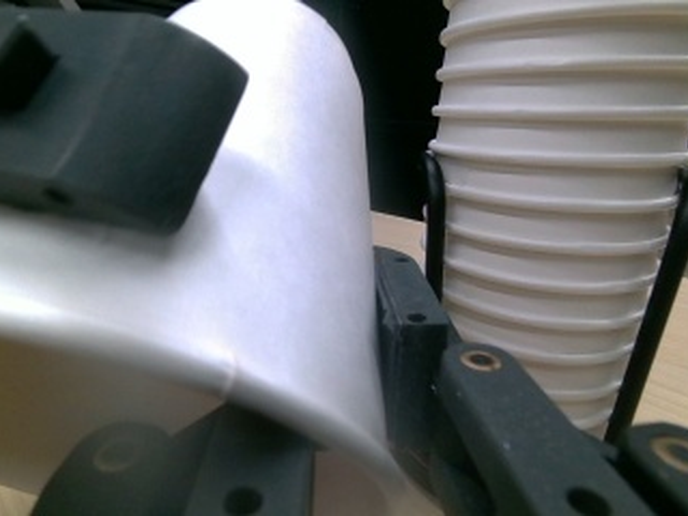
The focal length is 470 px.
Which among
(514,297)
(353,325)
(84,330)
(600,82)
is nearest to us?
(84,330)

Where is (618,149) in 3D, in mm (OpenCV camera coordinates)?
(80, -32, 142)

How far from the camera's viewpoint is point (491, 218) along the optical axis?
16.0cm

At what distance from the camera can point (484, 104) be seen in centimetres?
15.3

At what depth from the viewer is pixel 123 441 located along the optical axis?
0.05 metres

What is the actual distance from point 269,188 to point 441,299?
0.386 ft

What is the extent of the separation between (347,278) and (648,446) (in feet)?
0.15

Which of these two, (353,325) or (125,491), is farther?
(353,325)

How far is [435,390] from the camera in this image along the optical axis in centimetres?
7.6

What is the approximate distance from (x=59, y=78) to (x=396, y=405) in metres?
0.07

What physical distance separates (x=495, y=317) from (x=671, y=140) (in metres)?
0.08

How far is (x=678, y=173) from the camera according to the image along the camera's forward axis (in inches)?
6.20

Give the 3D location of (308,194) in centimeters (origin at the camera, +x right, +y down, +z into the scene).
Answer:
(-0.6, -1.1, 8.2)

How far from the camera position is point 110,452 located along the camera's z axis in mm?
52

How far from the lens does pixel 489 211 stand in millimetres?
161

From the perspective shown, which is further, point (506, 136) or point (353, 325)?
point (506, 136)

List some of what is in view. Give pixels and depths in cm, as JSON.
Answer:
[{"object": "dented side wall", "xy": [181, 299], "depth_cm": 5.3}, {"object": "held cup", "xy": [271, 213], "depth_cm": 7.1}]

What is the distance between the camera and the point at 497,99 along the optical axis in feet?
0.49
